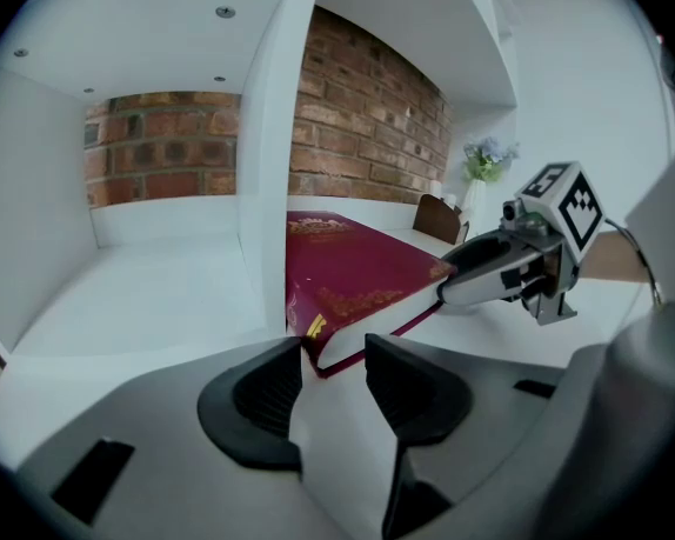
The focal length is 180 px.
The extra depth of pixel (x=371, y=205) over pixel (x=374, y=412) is 34.4 cm.
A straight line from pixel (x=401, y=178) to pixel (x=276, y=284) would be 59.9 cm long.
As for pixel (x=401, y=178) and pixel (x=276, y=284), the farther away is pixel (x=401, y=178).
